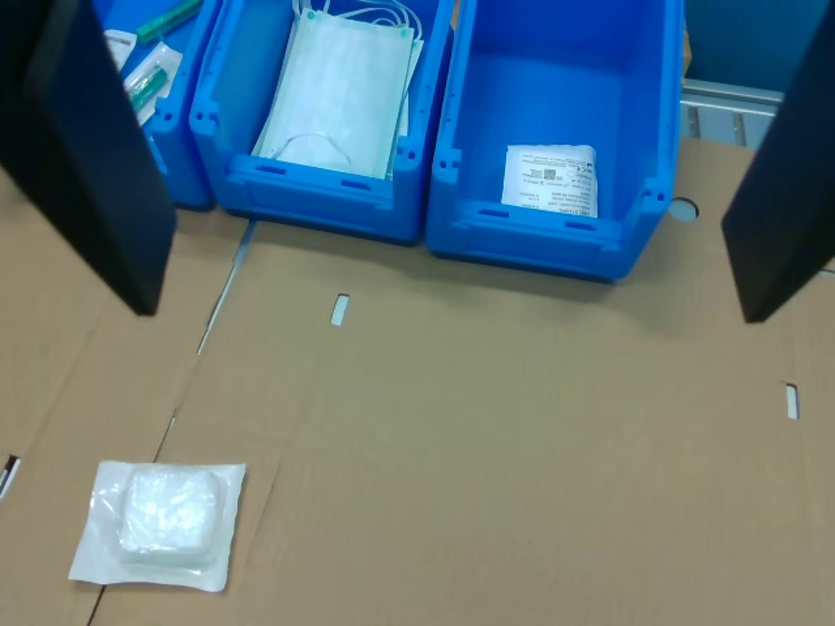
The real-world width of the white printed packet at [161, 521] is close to 8.4 cm.
